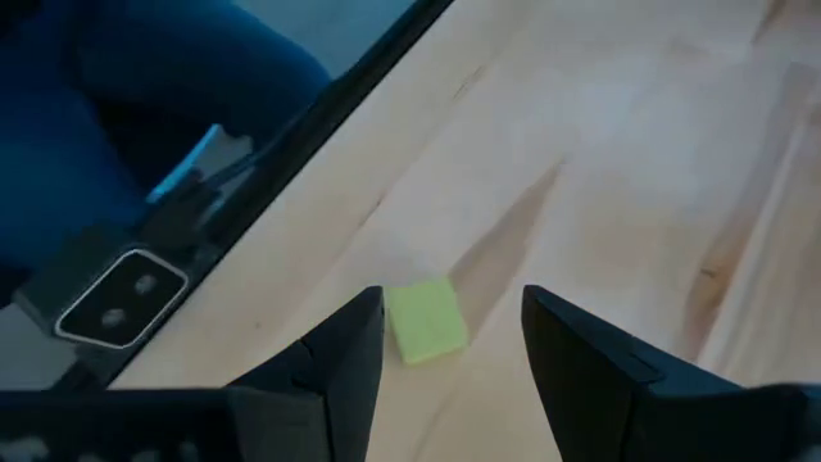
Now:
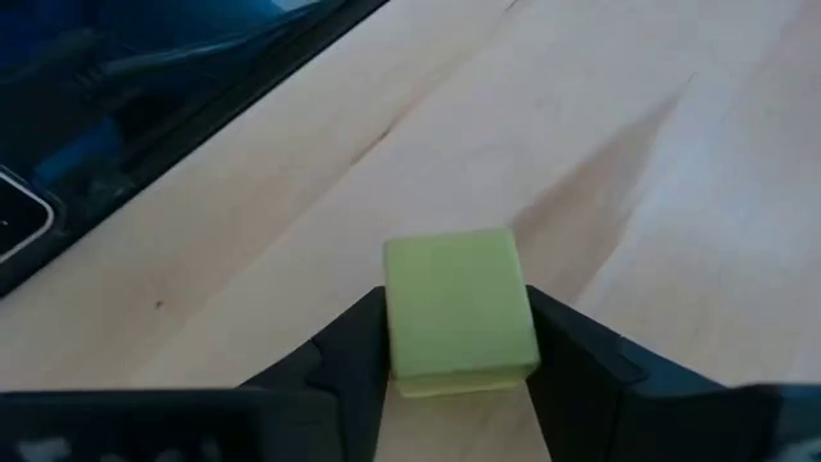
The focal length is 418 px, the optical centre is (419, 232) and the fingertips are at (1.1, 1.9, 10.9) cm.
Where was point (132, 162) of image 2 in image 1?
[217, 235]
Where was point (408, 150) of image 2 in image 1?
[395, 213]
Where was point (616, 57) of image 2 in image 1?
[525, 134]
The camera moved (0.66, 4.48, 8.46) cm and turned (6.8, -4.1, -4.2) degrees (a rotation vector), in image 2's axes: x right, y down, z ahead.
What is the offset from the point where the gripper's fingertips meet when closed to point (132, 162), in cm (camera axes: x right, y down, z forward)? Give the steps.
In image 1: (217, 235)
Lens distortion: small
Without the rotation = (217, 235) rotated by (-6.8, 4.1, 4.2) degrees = (250, 271)
Disparity in x = 250 − 132 = 118 px
Pixels from centre = 250 − 419 = -169 px
Depth = (focal length × move right − pixels from centre × move ahead) / disparity = (418 × 0.66 − (-169) × 8.46) / 118 = (275.88 − (-1429.74)) / 118 = 1705.62 / 118 = 14.5 cm
Right of the camera ≈ -10.1 cm
Down from the camera ≈ -2.5 cm
Offset = (right, down, depth) − fingertips = (-10.1, -2.5, 14.5) − (1.1, 1.9, 10.9) = (-11.2, -4.4, 3.6) cm
Would the fingertips close on that exact spot? no
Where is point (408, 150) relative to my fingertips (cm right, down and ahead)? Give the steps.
In image 1: (395, 213)
Lens distortion: small
Without the rotation = (395, 213) rotated by (-6.8, 4.1, 4.2) degrees = (425, 262)
Disparity in y = 262 − 150 = 112 px
Pixels from centre = 262 − 232 = 30 px
Depth = (focal length × move down − pixels from centre × move ahead) / disparity = (418 × 4.48 − 30 × 8.46) / 112 = (1872.64 − 253.8) / 112 = 1618.84 / 112 = 14.5 cm
Right of the camera = (x − centre x) × depth / focal length = (408 − 419) × 14.5 / 418 = -0.4 cm
Down from the camera = (y − centre y) × depth / focal length = (150 − 232) × 14.5 / 418 = -2.8 cm
Offset = (right, down, depth) − fingertips = (-0.4, -2.8, 14.5) − (1.1, 1.9, 10.9) = (-1.5, -4.7, 3.6) cm
Would the fingertips close on that exact spot? no
